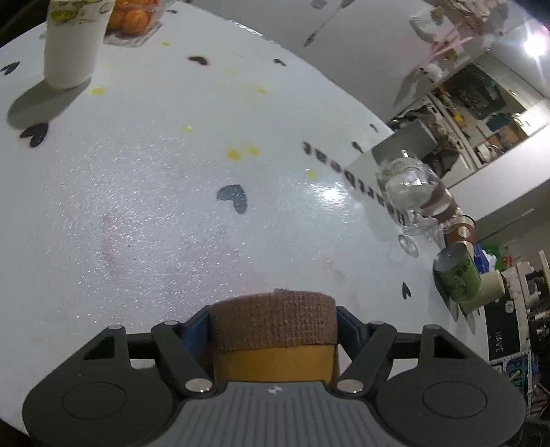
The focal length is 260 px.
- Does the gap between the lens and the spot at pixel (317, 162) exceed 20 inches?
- no
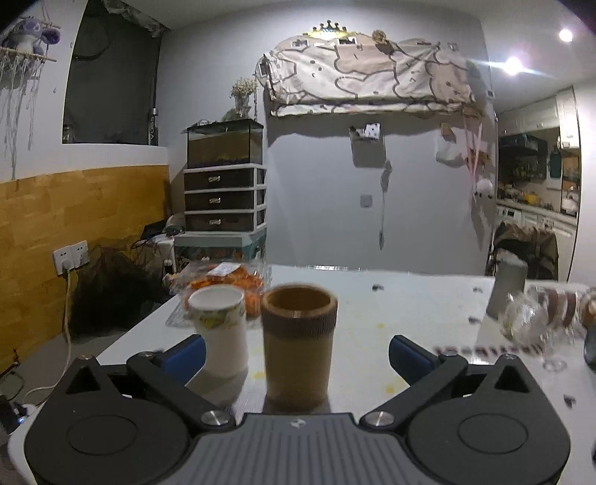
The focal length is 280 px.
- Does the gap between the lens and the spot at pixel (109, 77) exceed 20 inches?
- yes
